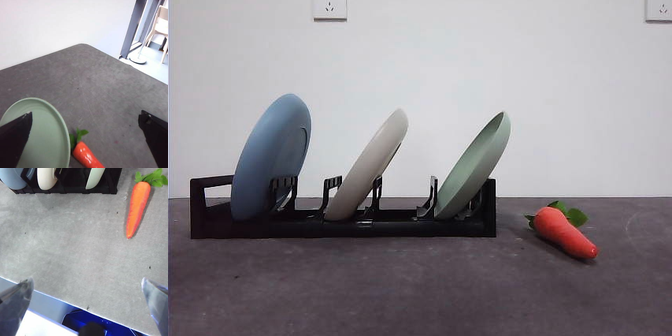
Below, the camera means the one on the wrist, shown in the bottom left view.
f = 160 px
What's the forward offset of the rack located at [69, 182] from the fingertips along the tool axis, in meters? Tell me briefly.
Estimated 0.419 m.

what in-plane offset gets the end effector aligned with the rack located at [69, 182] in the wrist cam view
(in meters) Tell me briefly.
Shift it 0.060 m to the left and 0.094 m up.

